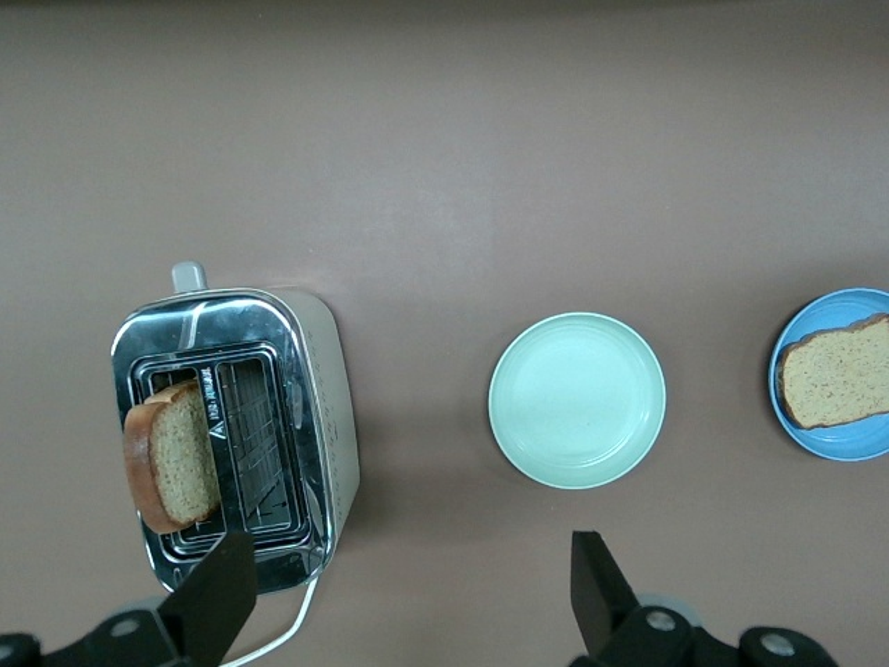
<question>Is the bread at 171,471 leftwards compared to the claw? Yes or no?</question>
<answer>Yes</answer>
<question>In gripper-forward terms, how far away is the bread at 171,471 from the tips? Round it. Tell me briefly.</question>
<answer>22 cm along the approach axis.</answer>
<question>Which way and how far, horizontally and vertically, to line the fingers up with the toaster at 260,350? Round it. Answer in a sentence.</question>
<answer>Correction is 14 cm to the left and 3 cm up.</answer>
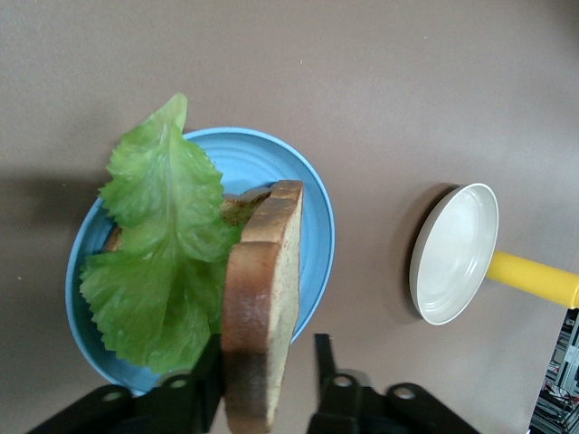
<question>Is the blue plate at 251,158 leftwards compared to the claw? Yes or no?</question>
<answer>Yes</answer>
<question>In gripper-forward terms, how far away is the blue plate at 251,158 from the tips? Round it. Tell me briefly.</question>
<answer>10 cm along the approach axis.</answer>
